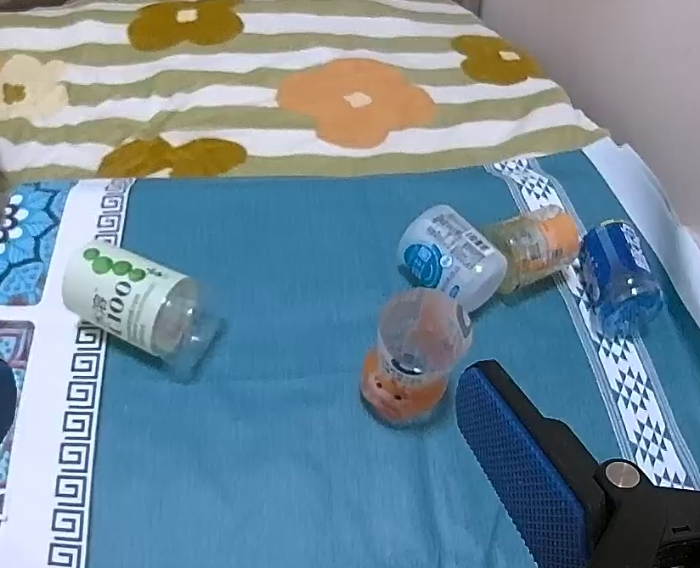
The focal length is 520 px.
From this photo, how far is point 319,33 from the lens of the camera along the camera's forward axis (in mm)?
1040

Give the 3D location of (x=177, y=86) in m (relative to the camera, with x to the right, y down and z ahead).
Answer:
(-0.314, -0.366, 0.885)

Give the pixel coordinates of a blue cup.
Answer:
(621, 278)

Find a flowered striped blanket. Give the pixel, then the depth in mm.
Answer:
(158, 91), 874 mm

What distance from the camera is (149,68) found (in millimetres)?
913

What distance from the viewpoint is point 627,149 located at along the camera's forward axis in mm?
571

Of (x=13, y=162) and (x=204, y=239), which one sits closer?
(x=204, y=239)

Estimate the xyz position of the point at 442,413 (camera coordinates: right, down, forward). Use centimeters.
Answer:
(7.0, 9.5, 37.5)

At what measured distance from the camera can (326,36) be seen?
103.9cm

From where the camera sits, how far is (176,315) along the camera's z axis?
33.9cm

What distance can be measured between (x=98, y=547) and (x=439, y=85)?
964 millimetres

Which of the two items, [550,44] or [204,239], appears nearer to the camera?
[204,239]

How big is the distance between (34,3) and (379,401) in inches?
57.61

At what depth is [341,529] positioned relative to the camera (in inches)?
12.37

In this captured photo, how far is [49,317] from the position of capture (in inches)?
14.64

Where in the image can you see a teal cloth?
(285,456)

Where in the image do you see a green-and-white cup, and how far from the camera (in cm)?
(137,299), 33.0 cm

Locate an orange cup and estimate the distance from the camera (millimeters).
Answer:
[409, 362], 301 millimeters

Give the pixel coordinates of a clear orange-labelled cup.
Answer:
(536,239)

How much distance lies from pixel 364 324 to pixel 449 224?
4.07 inches

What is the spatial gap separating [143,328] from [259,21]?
93.1 centimetres

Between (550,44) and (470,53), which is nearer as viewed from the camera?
(470,53)

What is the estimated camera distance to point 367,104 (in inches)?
36.13
